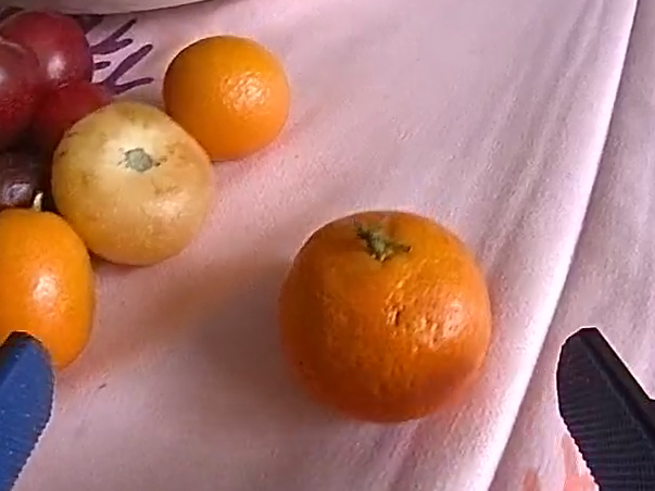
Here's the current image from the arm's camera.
### 0.023 metres of clearance, enough for the round orange at (385, 303)?
no

### Looking at this photo, what's the depth of the round orange at (385, 303)?
0.123 metres

